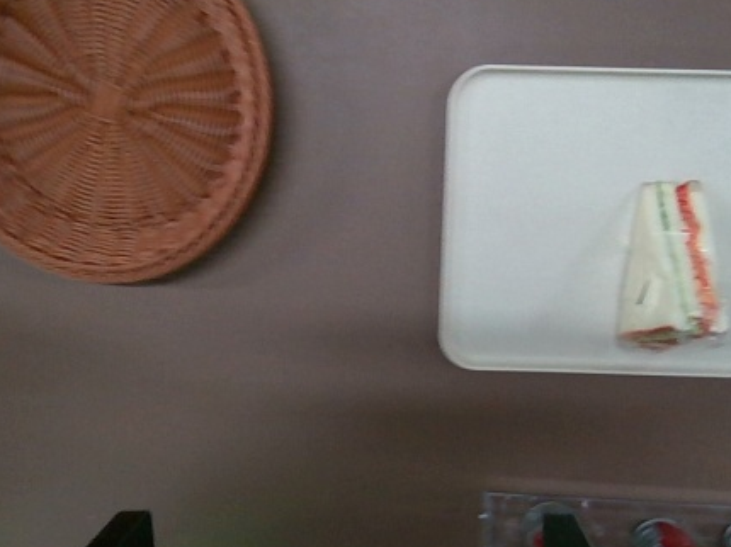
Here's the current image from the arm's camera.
<question>How far away does the tray at pixel column 534, row 199 sit from the point where this was shot?</question>
<answer>about 22.5 in</answer>
<question>Quick one: depth of point column 114, row 221?</question>
<answer>about 23.5 in</answer>
<question>What's the range from the camera to point column 621, row 464?</question>
<answer>about 24.0 in</answer>
<question>How far is point column 361, row 197 from where the picture was taken?</question>
<answer>about 23.1 in</answer>
<question>Estimate how far from the lens point column 662, row 345 is.</question>
<answer>about 22.4 in</answer>
<question>Taking 50 in as the threshold, is point column 235, row 366 beyond it from the camera?</question>
<answer>no</answer>
<question>How far does point column 322, row 327 lie from the point of view of this shot?</question>
<answer>about 24.1 in</answer>
